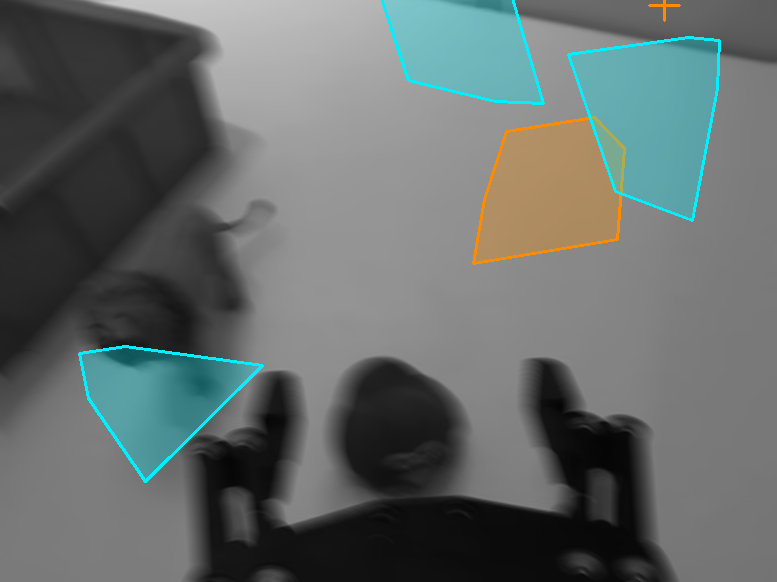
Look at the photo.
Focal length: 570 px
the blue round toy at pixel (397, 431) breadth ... 1.8 inches
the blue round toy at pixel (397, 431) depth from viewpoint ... 7.5 inches
